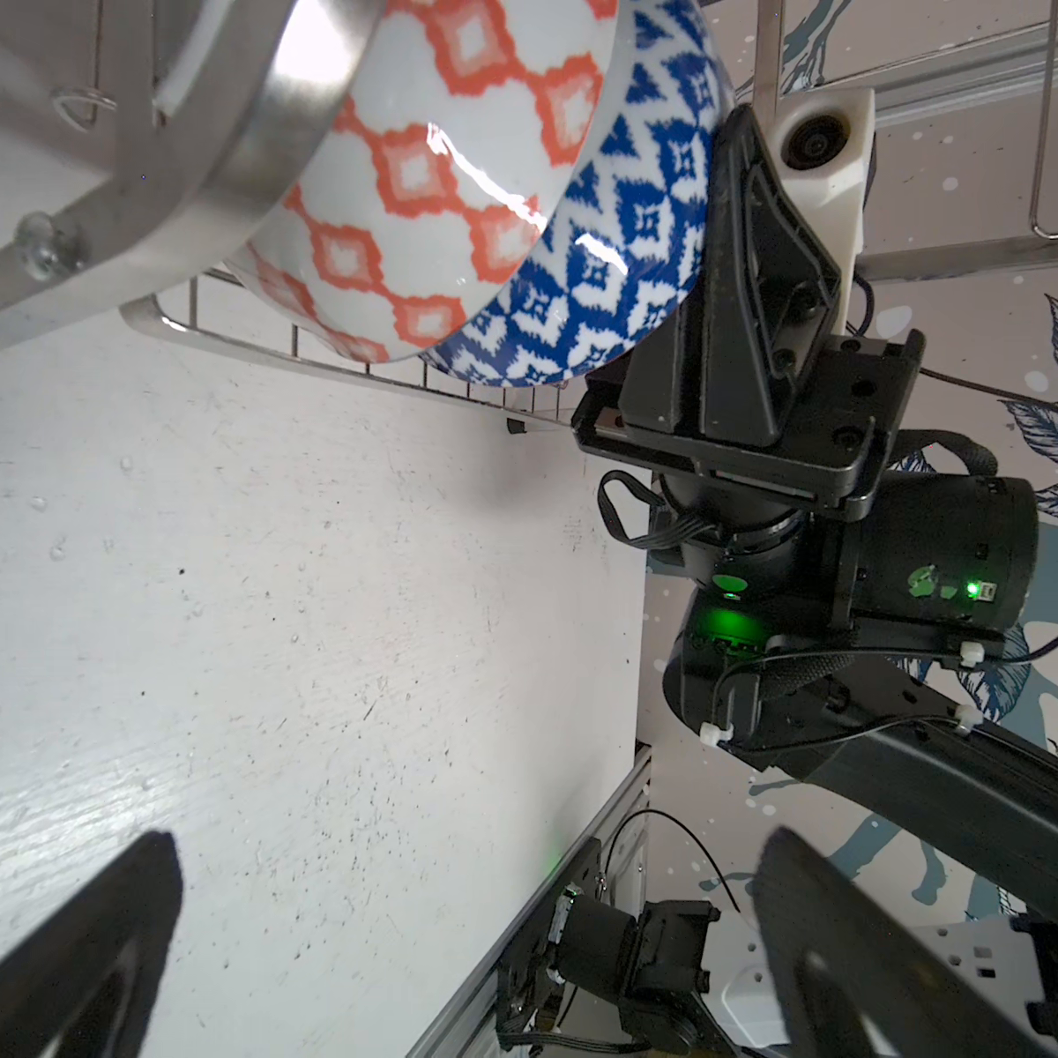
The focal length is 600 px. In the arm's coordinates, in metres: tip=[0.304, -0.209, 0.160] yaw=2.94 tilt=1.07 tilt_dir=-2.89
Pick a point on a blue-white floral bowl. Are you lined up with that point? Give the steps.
Blue-white floral bowl: pixel (605, 277)
Going straight down, the gripper lands at: (17, 688)
Offset right in the picture ≈ 0.066 m
Offset up in the picture ≈ 0.100 m
Picture right, in the arm's axes = (cos(yaw), sin(yaw)) = (cos(2.94), sin(2.94)) = (-0.980, 0.200)
Picture up, in the arm's axes = (-sin(yaw), cos(yaw)) = (-0.200, -0.980)
Move = offset right · picture right + offset up · picture up = 0.066 · (-0.980, 0.200) + 0.100 · (-0.200, -0.980) = (-0.085, -0.085) m
Goal = tip + move = (0.304, -0.209) + (-0.085, -0.085) = (0.219, -0.294) m
Distance to move = √((-0.085)² + (-0.085)²) = 0.120 m
Lined up (within 0.02 m)? 0.120 ≥ 0.02, so no
